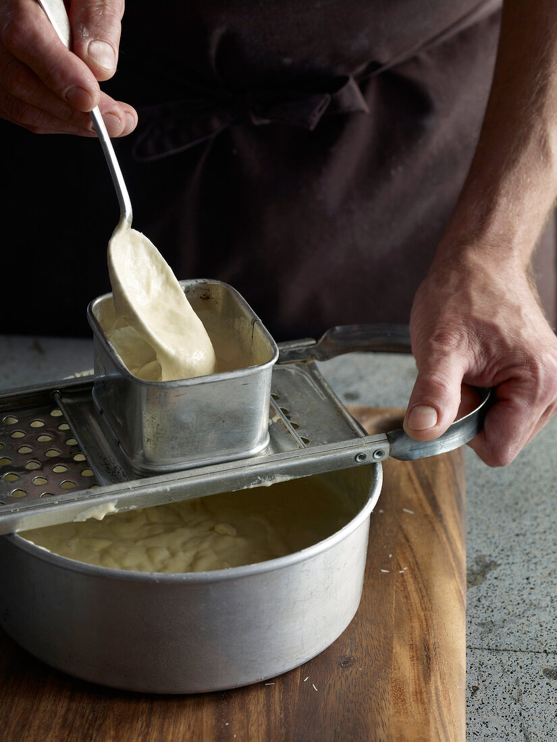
- What's the z-distance of the white dough on spoon located at 155,308 from the camera? Report lengths in m. Round it.
- 0.55 metres
- 0.17 metres wide hole, the sliding hopper box located at 190,401 pass or not
- yes
- What distance separates the sliding hopper box located at 190,401 from the camera? Report lengths in m. Round it.
- 0.51 metres
- Please work out how wide the white dough on spoon located at 155,308 is. Report lengths in m. Round it.
- 0.04 metres
- Can you estimate how far the white dough on spoon located at 155,308 is from the sliding hopper box located at 190,401? Report lengths in m. Round it.
- 0.06 metres
